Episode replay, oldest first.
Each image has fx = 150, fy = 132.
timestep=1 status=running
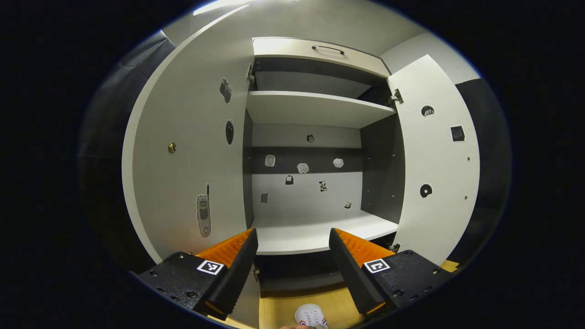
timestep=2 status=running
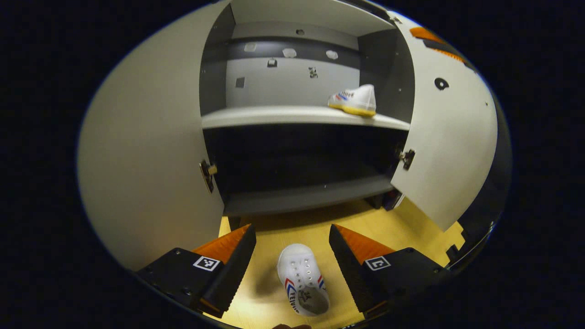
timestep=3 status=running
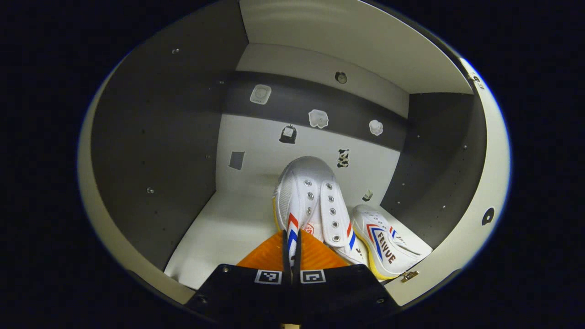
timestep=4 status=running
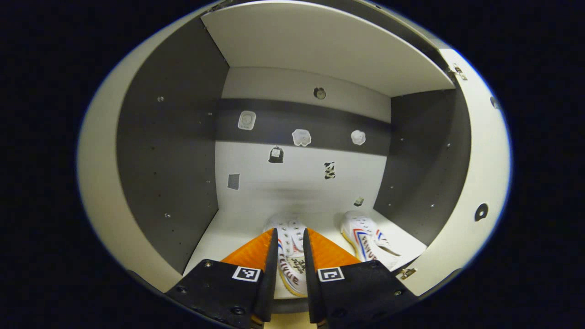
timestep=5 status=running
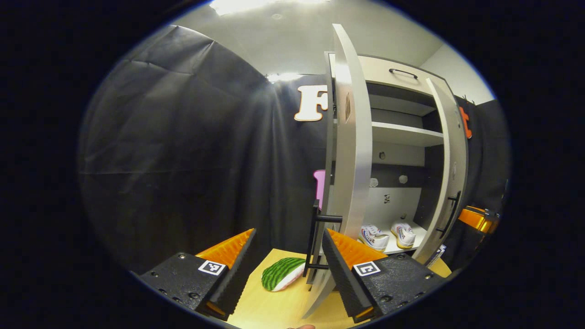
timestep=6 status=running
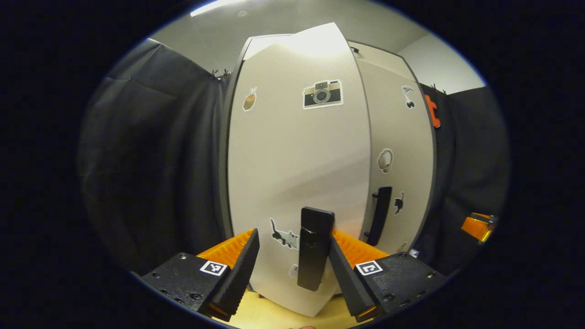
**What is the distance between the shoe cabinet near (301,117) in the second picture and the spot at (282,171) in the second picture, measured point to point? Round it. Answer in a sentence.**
My estimate is 23 cm.

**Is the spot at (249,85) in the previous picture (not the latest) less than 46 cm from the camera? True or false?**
False.

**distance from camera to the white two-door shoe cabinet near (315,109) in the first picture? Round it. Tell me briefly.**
Maybe 44 cm.

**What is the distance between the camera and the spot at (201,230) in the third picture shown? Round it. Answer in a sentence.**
The spot at (201,230) in the third picture shown sits about 19 cm away.

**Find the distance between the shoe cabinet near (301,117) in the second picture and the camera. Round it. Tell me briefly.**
Somewhere near 22 cm.

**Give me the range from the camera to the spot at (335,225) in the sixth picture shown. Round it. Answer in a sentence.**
The depth is 13 cm.

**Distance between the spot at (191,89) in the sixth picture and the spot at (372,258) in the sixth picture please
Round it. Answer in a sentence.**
That's roughly 91 cm.

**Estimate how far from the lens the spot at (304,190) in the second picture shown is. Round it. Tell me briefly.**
34 cm or so.

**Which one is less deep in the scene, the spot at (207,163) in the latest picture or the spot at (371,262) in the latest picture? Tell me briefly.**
Should be the spot at (371,262) in the latest picture.

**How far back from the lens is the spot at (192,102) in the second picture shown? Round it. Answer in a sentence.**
It's about 15 cm away.

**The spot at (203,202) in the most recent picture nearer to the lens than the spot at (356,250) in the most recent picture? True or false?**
False.

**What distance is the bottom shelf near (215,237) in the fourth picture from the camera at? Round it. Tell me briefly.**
Depth: 24 cm.

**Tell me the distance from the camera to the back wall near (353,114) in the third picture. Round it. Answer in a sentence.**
It's roughly 30 cm from the lens.

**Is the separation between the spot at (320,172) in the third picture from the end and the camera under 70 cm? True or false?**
True.

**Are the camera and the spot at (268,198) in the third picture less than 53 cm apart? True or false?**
True.

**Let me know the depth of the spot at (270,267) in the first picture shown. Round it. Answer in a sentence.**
The camera is 41 cm from the spot at (270,267) in the first picture shown.

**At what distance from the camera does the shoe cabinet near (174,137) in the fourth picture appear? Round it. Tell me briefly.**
About 14 cm.

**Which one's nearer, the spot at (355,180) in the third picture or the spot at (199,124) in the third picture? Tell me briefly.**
Going with the spot at (199,124) in the third picture.

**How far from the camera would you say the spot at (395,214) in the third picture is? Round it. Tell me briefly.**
Around 33 cm.

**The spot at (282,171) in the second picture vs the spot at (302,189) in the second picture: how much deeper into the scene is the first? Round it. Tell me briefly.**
Roughly 8 cm farther from the camera.

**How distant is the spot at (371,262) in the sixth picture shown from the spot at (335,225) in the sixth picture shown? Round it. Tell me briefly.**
Straight line: 6 cm.

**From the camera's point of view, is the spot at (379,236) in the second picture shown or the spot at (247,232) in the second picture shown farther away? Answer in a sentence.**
That's the spot at (379,236) in the second picture shown.

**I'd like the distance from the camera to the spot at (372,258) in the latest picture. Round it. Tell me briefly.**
Maybe 7 cm.

